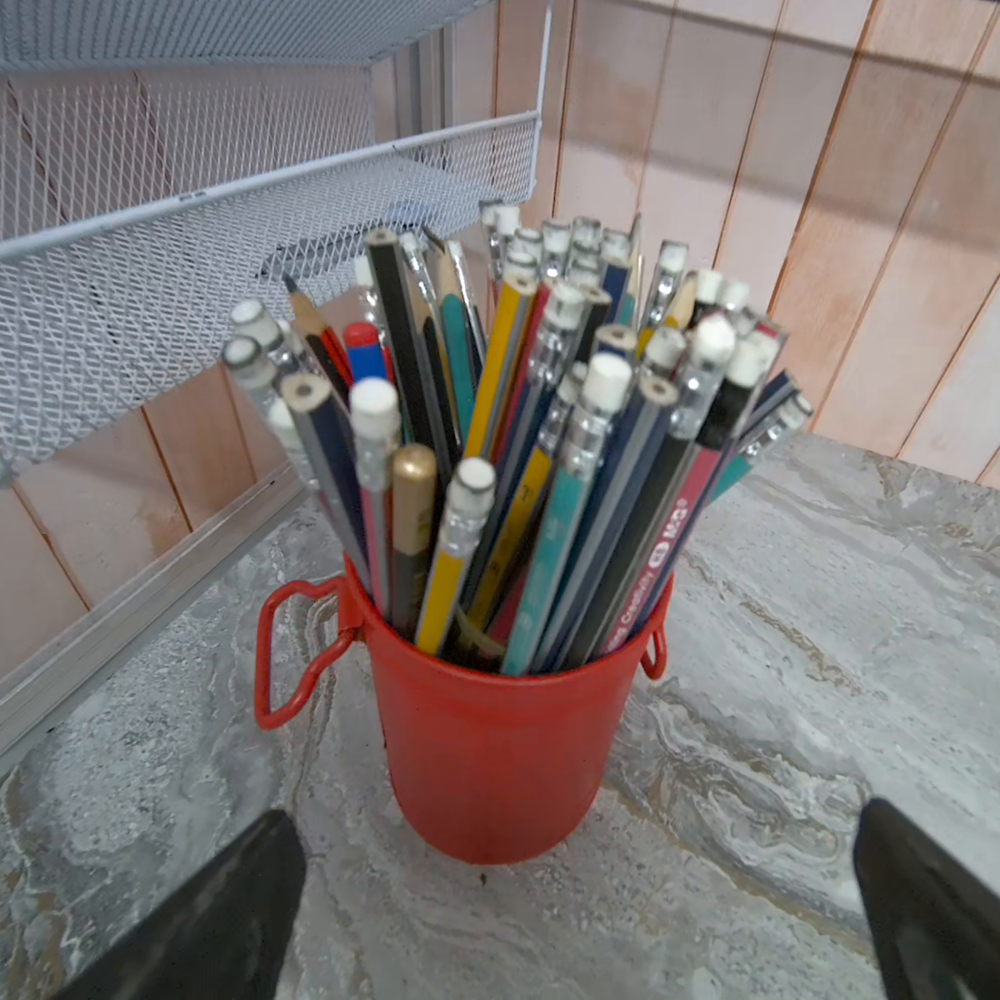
How much do the fingers need to go left or right to get in line with the red cup located at (493,754)?
Answer: Left by 0.9 inches
How far to go forward till I'm level with the red cup located at (493,754)?
Answer: Roughly 1.8 inches
